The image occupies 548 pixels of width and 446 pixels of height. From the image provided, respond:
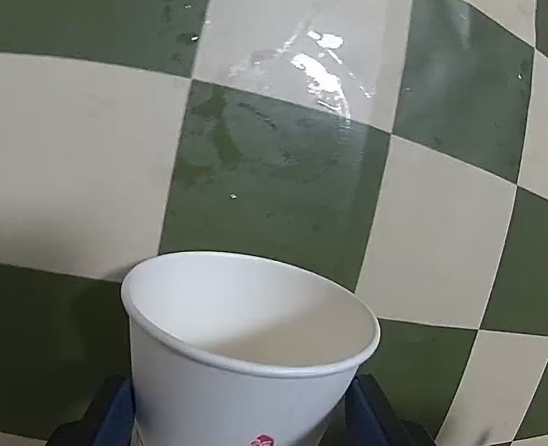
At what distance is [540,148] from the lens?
0.613 feet

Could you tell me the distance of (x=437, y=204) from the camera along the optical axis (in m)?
0.17

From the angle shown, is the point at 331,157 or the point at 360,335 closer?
the point at 360,335

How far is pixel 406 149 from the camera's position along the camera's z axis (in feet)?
0.54

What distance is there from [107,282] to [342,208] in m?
0.09

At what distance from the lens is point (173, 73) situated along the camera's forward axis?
0.14 m

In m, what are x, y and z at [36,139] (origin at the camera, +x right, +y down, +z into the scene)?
(-0.078, -0.030, 0.124)

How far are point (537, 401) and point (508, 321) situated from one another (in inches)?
3.26

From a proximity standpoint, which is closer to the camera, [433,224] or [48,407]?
[48,407]

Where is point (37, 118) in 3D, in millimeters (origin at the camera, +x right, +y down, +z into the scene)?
(-78, -37, 123)

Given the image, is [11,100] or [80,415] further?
[80,415]

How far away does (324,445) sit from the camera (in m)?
0.18

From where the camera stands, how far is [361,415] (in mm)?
99

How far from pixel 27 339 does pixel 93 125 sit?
3.17 inches

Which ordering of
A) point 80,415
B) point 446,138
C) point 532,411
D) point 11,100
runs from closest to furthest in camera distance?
point 11,100 < point 80,415 < point 446,138 < point 532,411

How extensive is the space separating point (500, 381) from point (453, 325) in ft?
0.20

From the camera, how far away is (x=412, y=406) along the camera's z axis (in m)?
0.19

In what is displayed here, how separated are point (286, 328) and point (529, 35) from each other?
0.19m

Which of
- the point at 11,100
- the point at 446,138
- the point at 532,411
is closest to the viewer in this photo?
the point at 11,100

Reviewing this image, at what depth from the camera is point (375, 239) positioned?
16.5 cm

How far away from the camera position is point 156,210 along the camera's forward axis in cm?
14.0

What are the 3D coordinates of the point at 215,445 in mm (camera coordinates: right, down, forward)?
(-14, 54, 93)

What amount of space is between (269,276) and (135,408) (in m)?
0.07
